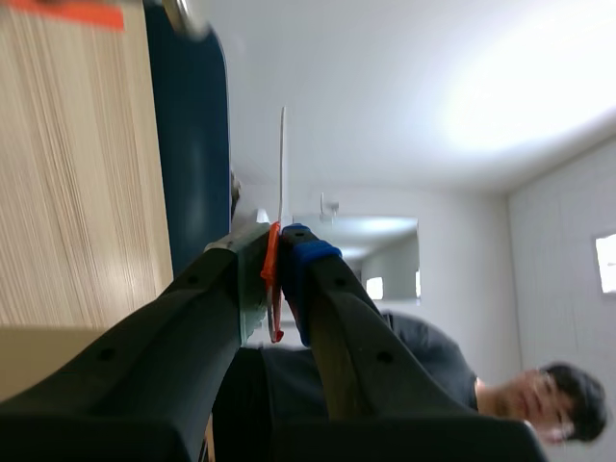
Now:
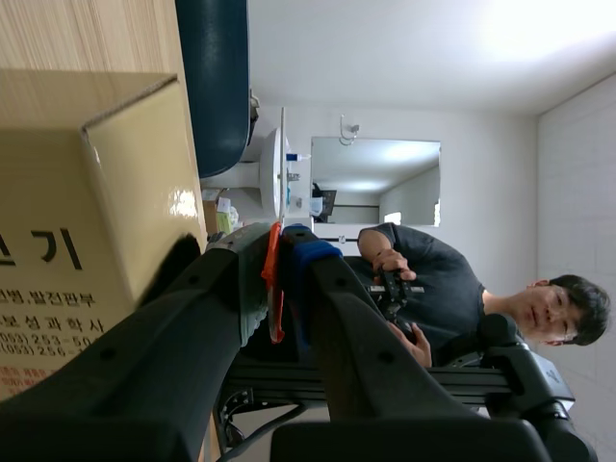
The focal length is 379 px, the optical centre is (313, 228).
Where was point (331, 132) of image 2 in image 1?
[312, 210]
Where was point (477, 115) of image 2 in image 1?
[451, 194]
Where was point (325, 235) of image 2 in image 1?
hidden
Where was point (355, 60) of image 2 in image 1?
[334, 147]
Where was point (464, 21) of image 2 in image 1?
[433, 117]
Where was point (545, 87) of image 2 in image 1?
[511, 170]
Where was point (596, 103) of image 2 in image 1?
[558, 186]
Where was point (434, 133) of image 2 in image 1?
[410, 209]
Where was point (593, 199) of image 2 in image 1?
[566, 276]
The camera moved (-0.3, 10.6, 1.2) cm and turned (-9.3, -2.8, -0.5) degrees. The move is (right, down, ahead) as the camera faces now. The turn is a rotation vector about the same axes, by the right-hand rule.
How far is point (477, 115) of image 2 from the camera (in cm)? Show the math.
In image 1: (451, 194)
Lens distortion: small
Without the rotation = (451, 194) rotated by (9.3, 2.8, 0.5) degrees = (477, 131)
Parallax in y = 131 - 115 = 16 px
Pixels from centre = 131 - 228 = -97 px
Depth = (focal length · move down - pixels from centre · move ahead) / parallax = (379 · 10.6 - (-97) · 1.2) / 16 = (4017.4 - (-116.4)) / 16 = 4133.8 / 16 = 258.4 cm
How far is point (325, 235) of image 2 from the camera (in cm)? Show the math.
In image 1: hidden, so can't triangulate
Depth ≈ 261.7 cm
